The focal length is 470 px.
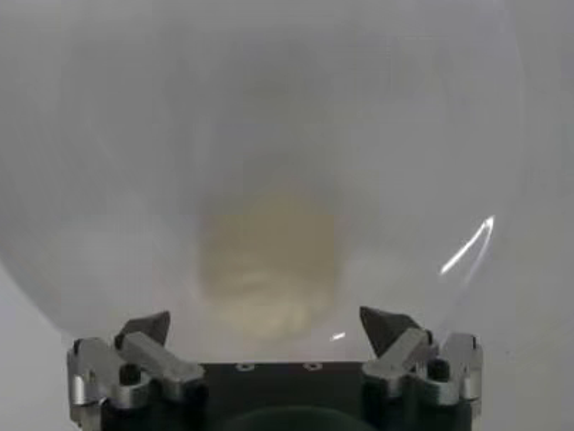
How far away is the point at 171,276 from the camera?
257 mm

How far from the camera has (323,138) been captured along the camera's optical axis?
27.9cm

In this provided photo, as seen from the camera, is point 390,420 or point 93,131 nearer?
point 390,420

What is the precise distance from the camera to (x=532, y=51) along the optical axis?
324mm

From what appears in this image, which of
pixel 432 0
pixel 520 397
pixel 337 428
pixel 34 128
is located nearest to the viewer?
pixel 337 428

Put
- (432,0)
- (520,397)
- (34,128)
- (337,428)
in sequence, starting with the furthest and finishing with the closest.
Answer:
(520,397)
(432,0)
(34,128)
(337,428)

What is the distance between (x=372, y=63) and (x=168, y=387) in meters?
0.219

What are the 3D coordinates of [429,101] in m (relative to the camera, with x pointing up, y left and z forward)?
(0.071, -0.088, 0.299)

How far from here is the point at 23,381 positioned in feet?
0.775

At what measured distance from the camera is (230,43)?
0.254m

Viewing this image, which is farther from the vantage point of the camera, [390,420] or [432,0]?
[432,0]

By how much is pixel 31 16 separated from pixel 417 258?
0.258m

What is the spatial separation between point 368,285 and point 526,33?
19.7cm

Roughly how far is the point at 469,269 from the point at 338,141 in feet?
0.416

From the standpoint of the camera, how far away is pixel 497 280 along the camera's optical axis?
33.4 cm

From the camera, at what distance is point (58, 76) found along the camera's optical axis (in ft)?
0.743

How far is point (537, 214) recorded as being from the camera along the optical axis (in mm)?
341

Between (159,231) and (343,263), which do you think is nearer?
(159,231)

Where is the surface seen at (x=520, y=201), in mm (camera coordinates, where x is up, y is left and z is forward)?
(10, -159, 334)

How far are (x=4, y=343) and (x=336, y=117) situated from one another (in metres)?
0.221

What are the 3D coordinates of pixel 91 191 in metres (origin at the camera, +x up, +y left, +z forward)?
(0.013, 0.103, 0.238)

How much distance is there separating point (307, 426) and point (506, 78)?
0.270 metres

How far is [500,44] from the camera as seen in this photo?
0.308m
